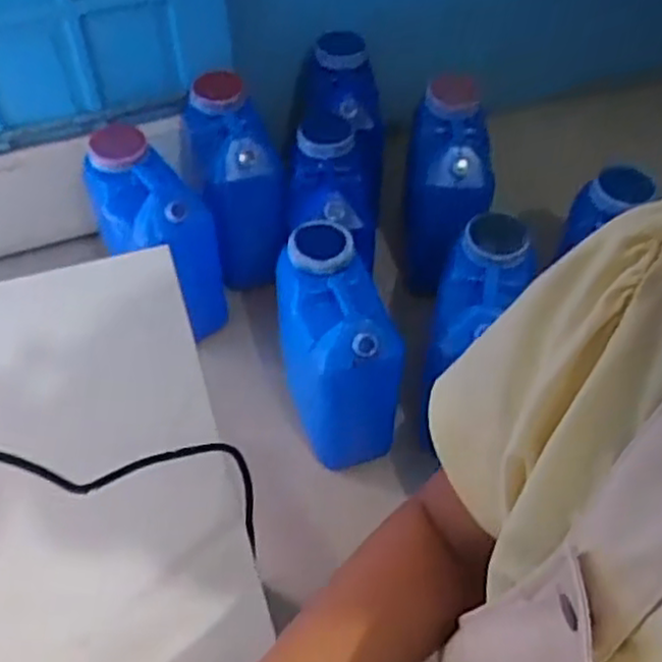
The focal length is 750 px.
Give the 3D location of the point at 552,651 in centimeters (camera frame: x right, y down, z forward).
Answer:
(8.4, 12.1, 27.9)

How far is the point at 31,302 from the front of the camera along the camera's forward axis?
0.658 metres

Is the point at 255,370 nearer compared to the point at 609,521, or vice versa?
the point at 609,521

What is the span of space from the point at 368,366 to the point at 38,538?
0.868m

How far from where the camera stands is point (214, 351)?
170.2 cm

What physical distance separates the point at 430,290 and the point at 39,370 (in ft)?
5.079

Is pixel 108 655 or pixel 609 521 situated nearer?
pixel 609 521

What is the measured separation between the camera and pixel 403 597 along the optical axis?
0.397 meters

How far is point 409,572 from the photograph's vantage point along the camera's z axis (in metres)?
0.403

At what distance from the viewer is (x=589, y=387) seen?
25.6 centimetres

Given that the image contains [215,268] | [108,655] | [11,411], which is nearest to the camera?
[108,655]

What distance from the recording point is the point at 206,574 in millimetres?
529

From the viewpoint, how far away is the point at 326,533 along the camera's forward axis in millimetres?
1515

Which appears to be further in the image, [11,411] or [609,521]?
[11,411]

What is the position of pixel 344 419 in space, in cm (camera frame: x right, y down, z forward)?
(2.7, 17.1, 144.5)

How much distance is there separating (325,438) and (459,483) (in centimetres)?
110.3

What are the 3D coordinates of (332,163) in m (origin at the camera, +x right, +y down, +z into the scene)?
(0.004, -0.393, 1.758)

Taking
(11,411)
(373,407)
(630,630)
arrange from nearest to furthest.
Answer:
(630,630)
(11,411)
(373,407)

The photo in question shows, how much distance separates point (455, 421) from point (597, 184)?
1521mm

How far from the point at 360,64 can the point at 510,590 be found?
2.159m

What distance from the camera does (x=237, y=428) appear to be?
1479mm

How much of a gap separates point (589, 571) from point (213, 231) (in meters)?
1.435

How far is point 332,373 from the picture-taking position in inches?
52.24
